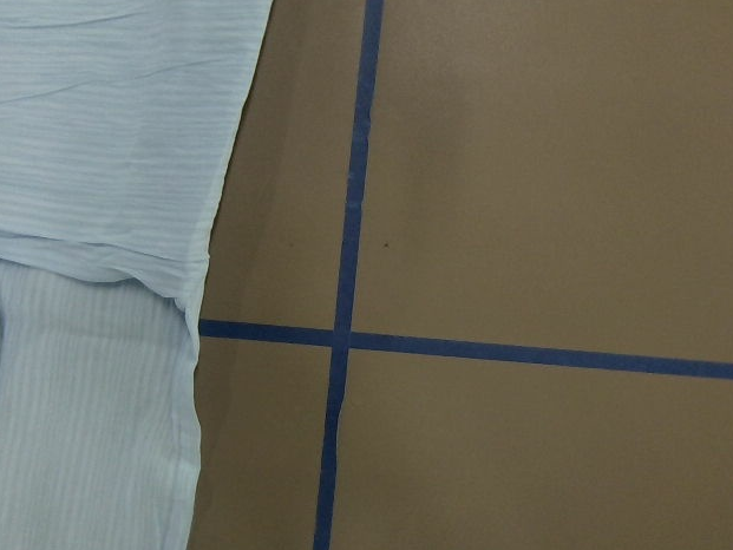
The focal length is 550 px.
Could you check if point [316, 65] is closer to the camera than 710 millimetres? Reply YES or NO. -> YES
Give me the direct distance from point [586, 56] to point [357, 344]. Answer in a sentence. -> Between point [586, 56] and point [357, 344], the distance is 213 millimetres.
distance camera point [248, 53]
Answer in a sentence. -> The camera is separated from point [248, 53] by 293 millimetres.
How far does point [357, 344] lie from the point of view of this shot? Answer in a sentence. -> Looking through the camera, point [357, 344] is about 317 millimetres away.
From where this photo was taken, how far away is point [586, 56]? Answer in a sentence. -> The distance from the camera to point [586, 56] is 314 millimetres.
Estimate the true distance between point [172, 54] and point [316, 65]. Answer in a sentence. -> The distance separating point [172, 54] and point [316, 65] is roughly 78 millimetres.
